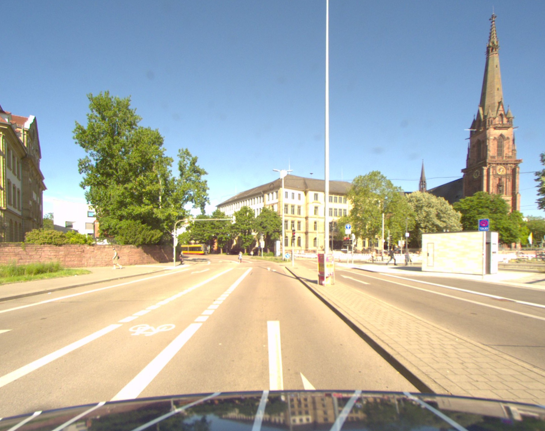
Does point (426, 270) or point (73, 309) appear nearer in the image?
point (73, 309)

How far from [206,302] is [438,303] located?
7.60 metres

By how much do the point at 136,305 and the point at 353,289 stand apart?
27.0ft

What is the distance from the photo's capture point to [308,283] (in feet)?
40.1

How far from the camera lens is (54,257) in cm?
2303

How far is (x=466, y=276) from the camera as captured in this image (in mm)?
17210

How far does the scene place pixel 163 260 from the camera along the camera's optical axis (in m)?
35.6

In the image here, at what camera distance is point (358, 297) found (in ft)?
28.0

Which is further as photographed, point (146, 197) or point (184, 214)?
point (184, 214)

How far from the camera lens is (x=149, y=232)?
101 ft

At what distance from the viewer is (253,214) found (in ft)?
258

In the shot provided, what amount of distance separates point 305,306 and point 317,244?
60.9 meters

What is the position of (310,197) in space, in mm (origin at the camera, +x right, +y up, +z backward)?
(10959, 4937, -81361)

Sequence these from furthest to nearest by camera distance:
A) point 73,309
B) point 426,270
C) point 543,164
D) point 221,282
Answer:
point 543,164 > point 426,270 > point 221,282 > point 73,309

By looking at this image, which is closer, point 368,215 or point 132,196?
point 132,196

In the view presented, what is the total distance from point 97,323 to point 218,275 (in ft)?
39.8

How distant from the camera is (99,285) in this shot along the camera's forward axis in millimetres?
14337

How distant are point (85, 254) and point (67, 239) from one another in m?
1.98

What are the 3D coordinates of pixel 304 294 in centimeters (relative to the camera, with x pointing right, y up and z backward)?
(121, -299, -1009)

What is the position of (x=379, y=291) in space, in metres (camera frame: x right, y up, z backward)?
(4.27, -3.04, -10.69)

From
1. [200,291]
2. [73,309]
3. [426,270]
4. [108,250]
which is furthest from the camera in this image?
[108,250]

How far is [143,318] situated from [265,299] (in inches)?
155

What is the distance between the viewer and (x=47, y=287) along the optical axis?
40.9ft
